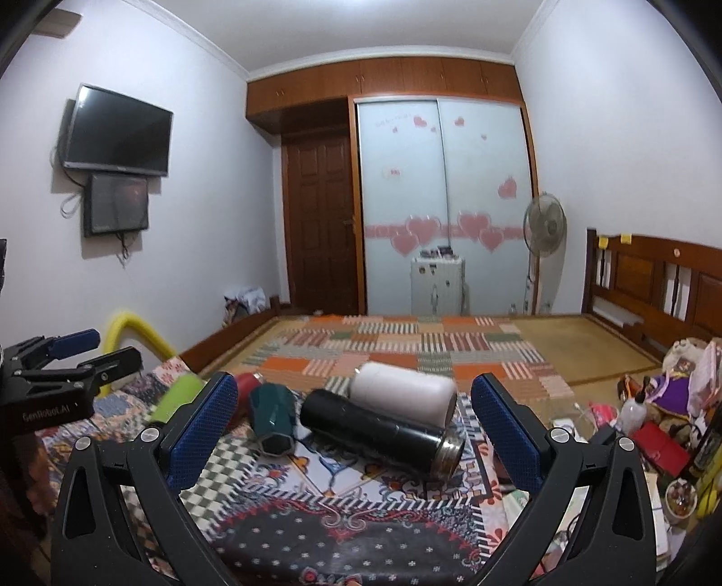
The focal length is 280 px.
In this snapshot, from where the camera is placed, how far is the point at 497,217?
6.512 feet

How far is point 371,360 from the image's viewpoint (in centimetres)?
100.4

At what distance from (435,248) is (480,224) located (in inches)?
16.94

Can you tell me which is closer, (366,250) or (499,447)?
(499,447)

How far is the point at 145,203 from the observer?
1113 millimetres

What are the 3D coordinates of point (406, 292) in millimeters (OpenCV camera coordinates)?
(444, -55, 2280)

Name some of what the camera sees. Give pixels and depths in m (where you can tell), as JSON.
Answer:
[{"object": "patchwork mat", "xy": [406, 347], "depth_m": 1.098}, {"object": "teal cup", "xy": [273, 416], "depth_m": 0.310}, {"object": "wooden headboard", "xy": [654, 280]}, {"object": "green cup", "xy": [176, 398], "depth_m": 0.334}]

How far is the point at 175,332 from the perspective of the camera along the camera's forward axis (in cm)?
147.3

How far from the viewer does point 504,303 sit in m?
2.122

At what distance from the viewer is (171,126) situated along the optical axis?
117.1cm

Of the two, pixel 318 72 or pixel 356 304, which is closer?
pixel 318 72

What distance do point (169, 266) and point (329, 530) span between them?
1.701m

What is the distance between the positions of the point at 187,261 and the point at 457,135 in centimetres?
225.5

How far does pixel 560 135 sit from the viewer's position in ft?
4.220

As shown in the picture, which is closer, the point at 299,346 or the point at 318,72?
the point at 299,346

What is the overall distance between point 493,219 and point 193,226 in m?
2.260

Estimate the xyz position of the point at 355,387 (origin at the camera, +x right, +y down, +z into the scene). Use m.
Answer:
(0.004, 0.119, 0.364)

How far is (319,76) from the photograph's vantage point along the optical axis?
1.911 meters
